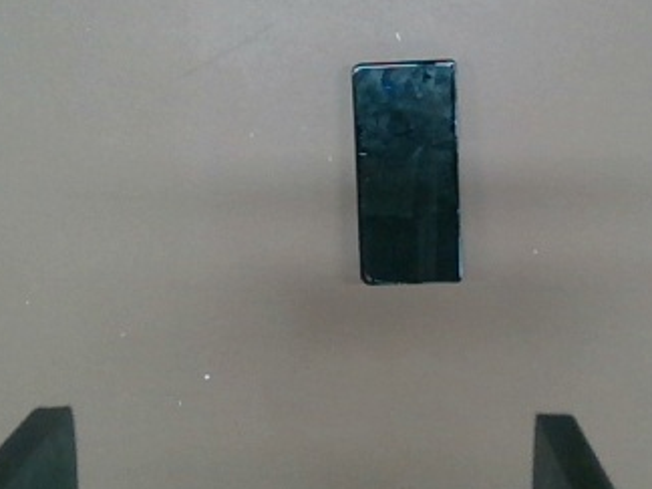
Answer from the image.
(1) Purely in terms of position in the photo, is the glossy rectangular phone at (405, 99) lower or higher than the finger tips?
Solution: higher
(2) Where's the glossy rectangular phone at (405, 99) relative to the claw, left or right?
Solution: right
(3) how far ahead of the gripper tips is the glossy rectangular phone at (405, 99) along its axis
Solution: 38.2 centimetres
